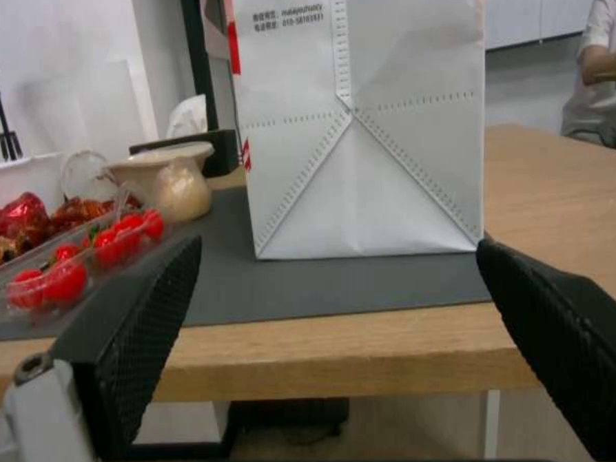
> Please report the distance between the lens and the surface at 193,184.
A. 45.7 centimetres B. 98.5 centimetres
A. 45.7 centimetres
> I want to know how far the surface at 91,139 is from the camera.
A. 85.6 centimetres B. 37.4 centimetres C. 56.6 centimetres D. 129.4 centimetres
A. 85.6 centimetres
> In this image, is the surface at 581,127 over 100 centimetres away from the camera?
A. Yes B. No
A. Yes
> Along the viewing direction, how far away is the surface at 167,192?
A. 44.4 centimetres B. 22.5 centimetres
A. 44.4 centimetres
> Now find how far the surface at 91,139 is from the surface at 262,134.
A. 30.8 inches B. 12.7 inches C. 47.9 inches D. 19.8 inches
A. 30.8 inches
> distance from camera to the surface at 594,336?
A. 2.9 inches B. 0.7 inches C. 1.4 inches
A. 2.9 inches
